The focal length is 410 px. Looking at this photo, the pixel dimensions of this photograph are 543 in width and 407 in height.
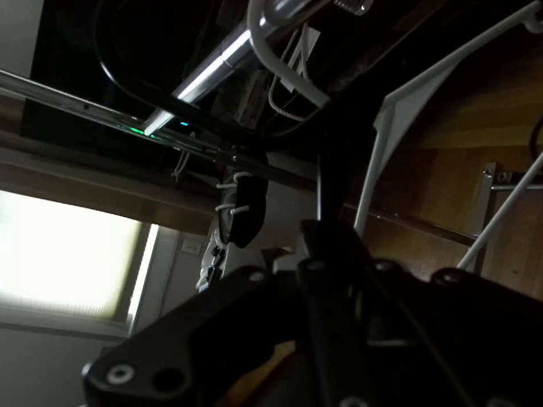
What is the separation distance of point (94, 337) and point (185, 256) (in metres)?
0.69

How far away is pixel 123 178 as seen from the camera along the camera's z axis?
205.6 centimetres

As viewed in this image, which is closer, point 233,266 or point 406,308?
point 406,308

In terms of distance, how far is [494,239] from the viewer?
104.4cm

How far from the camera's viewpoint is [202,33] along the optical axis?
6.324ft

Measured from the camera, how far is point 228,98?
2.01 meters

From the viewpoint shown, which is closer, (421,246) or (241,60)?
(241,60)

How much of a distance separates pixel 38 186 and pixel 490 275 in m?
1.91

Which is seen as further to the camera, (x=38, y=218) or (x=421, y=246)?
(x=38, y=218)

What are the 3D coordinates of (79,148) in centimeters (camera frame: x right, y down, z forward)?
(-92.9, -26.4, 196.2)

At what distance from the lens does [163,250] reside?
248.9cm

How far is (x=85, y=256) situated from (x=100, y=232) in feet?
0.53

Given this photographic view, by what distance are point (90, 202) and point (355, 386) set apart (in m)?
2.17

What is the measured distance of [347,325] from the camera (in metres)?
0.09

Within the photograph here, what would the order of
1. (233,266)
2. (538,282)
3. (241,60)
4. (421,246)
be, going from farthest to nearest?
(233,266)
(421,246)
(538,282)
(241,60)

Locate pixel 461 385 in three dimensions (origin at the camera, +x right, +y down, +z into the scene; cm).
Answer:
(3.3, 3.2, 7.5)

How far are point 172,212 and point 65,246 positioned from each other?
0.63 m

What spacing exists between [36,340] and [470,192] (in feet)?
7.26

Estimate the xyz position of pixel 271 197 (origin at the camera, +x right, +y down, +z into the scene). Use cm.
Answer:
(-0.3, -2.1, 150.3)

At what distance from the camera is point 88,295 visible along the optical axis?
2307mm

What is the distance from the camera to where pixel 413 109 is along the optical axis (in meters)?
0.26

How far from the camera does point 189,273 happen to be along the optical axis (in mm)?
2563

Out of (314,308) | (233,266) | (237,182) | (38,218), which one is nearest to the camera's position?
(314,308)
